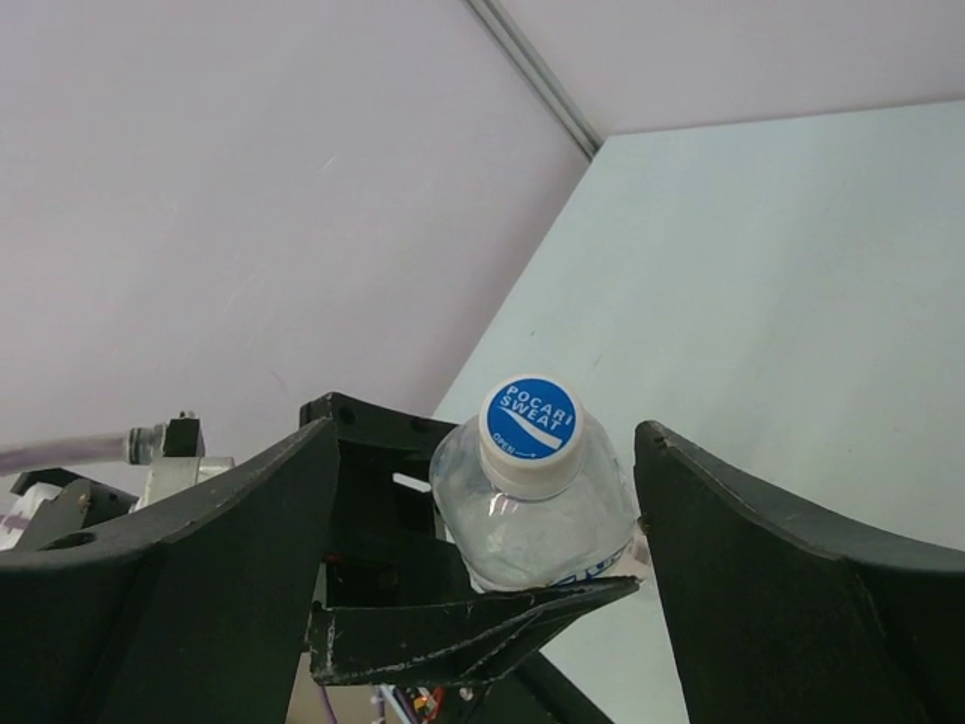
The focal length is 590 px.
To fit around the white cap at <531, 418>, the fingers should spread 0.027 m.
The blue-labelled bottle at <531, 490> has a width of 0.061 m.
A string stretched from the blue-labelled bottle at <531, 490> to the white cap at <531, 418> would measure 0.024 m.
The range from the camera to the white cap at <531, 418> is 0.158 m.
